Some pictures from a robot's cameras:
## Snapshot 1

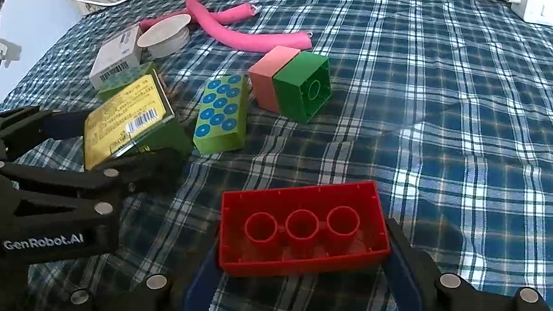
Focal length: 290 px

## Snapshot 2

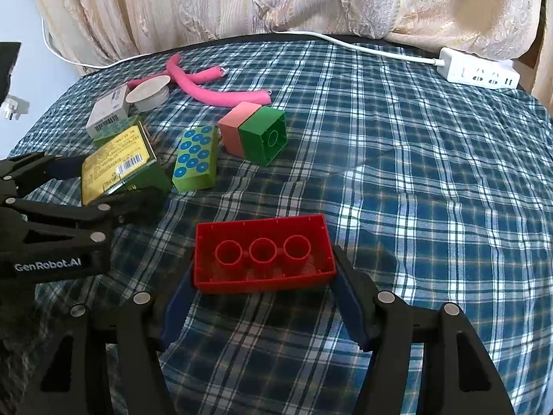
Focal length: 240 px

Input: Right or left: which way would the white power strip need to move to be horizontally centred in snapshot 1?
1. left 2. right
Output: 1.
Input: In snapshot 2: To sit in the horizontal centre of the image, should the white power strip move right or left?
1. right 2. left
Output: 2.
